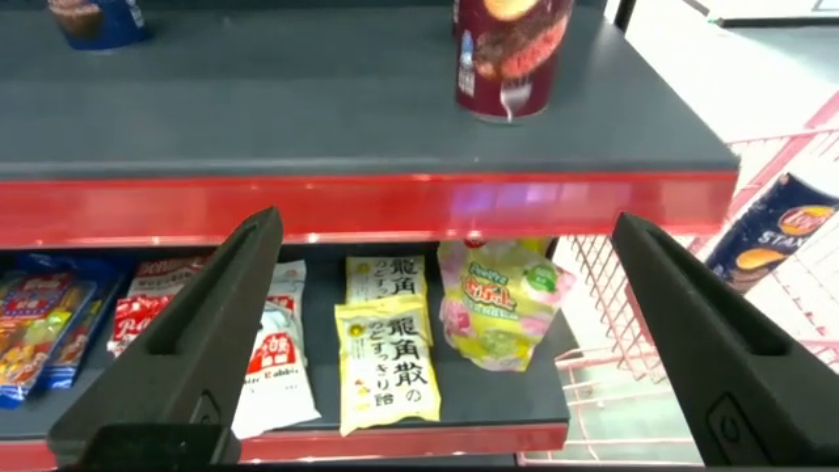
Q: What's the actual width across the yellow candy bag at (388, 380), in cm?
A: approx. 11.4cm
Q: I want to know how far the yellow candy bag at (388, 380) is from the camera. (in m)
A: approx. 0.546m
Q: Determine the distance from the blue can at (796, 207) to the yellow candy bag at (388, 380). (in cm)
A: approx. 50.7cm
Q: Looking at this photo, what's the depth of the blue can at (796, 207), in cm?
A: approx. 46.8cm
